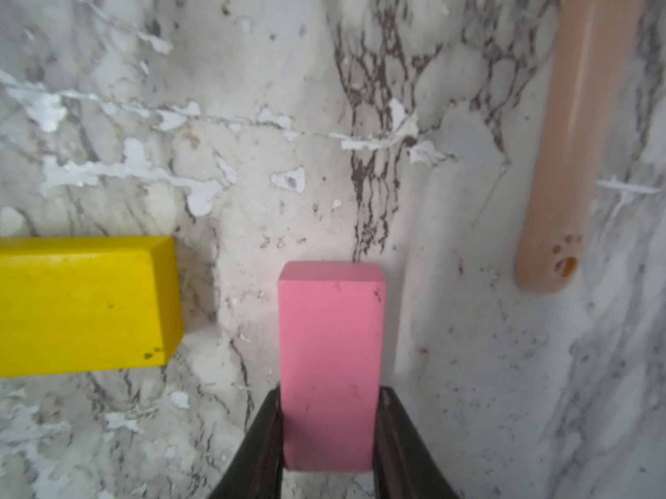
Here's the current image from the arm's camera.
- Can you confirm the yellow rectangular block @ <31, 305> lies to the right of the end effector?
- no
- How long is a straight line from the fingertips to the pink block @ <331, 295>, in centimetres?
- about 4.3 centimetres
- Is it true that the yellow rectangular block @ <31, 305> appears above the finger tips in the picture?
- yes
